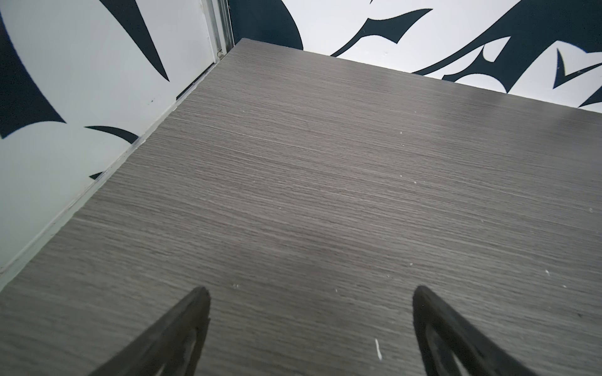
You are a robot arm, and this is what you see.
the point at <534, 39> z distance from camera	33.8 centimeters
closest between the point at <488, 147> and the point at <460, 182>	the point at <460, 182>
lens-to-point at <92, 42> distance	22.6 centimeters
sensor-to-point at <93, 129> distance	24.4 centimeters
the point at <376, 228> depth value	18.5 centimeters
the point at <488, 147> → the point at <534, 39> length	23.1 centimeters
